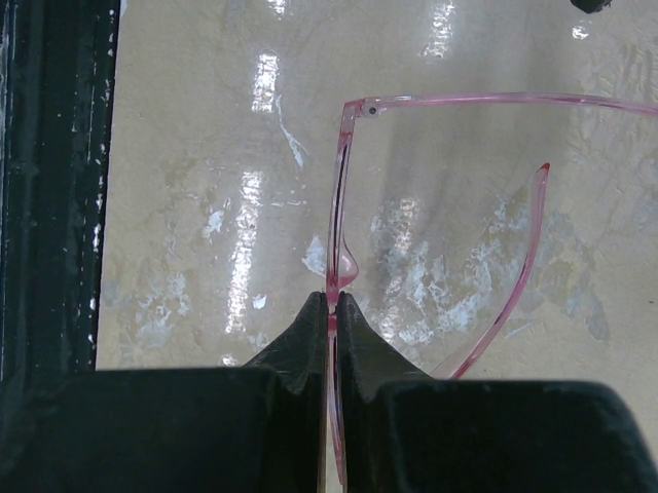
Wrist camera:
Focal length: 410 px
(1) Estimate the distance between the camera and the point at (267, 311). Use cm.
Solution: About 26.8 centimetres
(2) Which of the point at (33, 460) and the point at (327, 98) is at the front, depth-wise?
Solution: The point at (33, 460)
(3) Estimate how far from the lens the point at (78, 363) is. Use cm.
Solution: About 27.3 centimetres
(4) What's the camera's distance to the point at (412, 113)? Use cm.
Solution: About 25.0 centimetres
